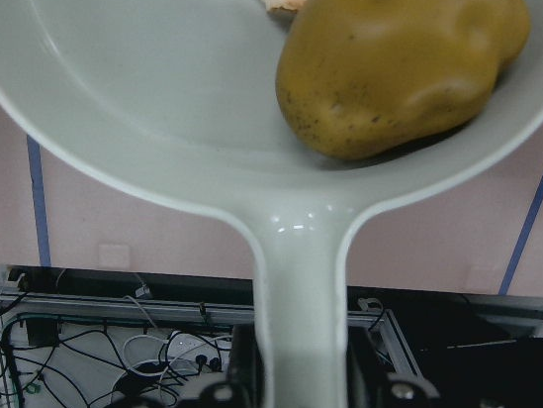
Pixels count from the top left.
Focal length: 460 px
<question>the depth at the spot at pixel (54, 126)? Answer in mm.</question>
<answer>144 mm</answer>
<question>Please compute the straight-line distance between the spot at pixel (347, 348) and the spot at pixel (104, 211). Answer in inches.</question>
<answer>13.1 in</answer>
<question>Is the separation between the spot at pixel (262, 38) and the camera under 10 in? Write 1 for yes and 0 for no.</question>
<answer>1</answer>
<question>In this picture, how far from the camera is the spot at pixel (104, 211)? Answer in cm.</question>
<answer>42.6 cm</answer>
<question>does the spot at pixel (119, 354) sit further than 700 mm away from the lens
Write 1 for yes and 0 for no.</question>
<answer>1</answer>
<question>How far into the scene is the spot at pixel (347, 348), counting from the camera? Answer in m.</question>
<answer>0.148 m</answer>
